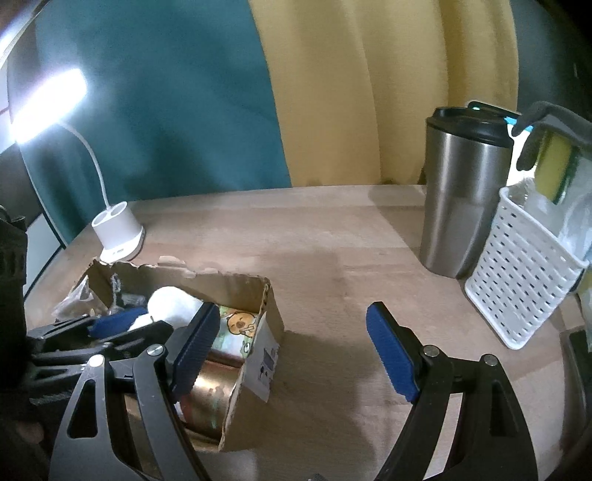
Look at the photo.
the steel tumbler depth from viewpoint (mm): 148
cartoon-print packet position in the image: (239, 328)
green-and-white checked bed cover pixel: Not visible
